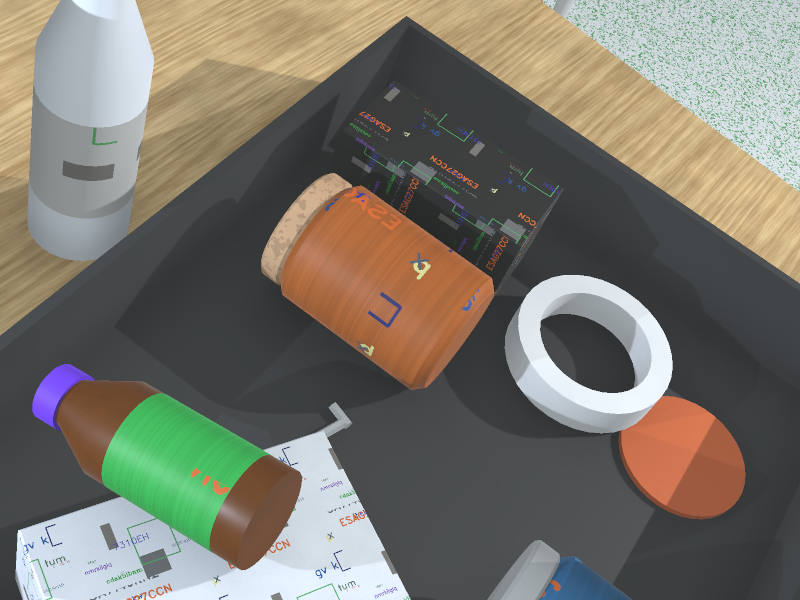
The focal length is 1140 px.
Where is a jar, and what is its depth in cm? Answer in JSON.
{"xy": [376, 279], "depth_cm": 63.9}
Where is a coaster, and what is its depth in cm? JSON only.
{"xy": [683, 459], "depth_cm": 71.4}
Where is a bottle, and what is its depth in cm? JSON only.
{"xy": [172, 462], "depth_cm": 51.0}
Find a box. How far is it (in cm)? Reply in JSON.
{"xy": [446, 179], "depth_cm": 69.8}
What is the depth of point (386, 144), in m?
0.701
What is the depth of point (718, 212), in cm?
87.5
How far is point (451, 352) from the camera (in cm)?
67.6
